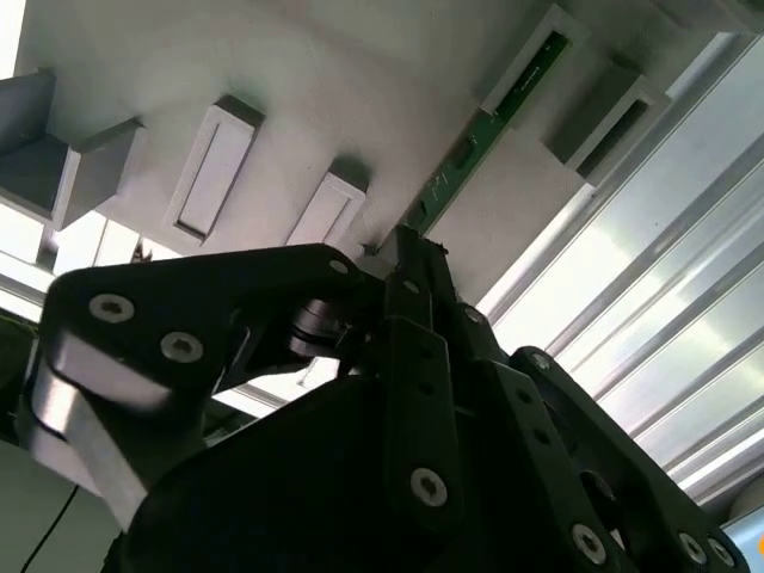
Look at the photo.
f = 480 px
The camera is 185 mm above the table.
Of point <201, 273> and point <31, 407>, point <201, 273> is lower.
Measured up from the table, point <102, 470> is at 140 mm.
